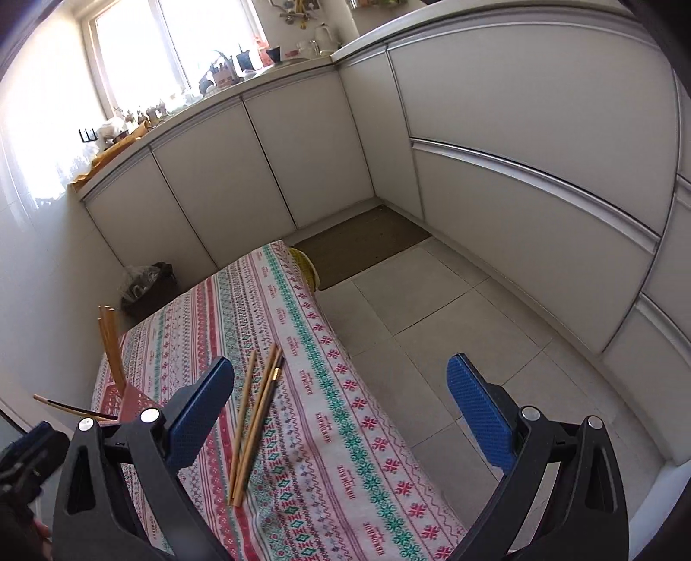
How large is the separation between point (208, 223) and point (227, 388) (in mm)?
1080

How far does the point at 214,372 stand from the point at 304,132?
1.08m

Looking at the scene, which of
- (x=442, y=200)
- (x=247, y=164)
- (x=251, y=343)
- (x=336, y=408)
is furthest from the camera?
(x=247, y=164)

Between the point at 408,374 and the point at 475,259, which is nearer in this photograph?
the point at 408,374

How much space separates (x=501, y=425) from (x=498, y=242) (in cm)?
67.0

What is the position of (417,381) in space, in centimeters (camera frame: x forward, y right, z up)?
(60.4, 18.7, -23.4)

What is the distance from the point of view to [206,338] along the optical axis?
0.45 metres

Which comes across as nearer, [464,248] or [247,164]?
[464,248]

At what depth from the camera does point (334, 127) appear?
3.186ft

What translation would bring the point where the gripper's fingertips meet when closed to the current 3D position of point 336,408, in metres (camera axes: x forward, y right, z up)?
(0.157, -0.006, -0.106)

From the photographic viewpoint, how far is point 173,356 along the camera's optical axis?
435 millimetres

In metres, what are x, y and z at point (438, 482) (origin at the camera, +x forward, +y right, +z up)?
(0.410, 0.200, -0.407)

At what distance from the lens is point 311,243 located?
121.4 centimetres

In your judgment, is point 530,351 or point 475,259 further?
point 475,259

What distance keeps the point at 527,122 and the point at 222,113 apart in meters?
0.98

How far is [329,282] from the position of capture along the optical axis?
3.200 feet

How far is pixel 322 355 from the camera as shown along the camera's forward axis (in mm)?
355

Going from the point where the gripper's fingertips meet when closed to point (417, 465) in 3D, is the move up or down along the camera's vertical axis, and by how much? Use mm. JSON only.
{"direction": "down", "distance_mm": 152}

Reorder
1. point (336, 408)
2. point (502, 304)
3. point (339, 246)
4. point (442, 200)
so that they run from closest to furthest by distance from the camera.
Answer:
point (336, 408)
point (502, 304)
point (442, 200)
point (339, 246)

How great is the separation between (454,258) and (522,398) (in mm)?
538

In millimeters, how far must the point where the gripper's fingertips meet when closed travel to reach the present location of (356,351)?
617

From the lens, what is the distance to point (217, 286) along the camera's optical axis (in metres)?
0.56

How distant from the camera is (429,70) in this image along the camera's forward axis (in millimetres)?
466

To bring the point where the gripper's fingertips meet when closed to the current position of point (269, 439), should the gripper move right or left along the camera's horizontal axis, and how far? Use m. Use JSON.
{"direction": "left", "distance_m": 0.088}

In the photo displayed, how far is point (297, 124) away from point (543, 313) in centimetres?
106.4

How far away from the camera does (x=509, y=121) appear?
37.2 centimetres

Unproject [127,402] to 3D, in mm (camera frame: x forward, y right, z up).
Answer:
(259, -304, -166)
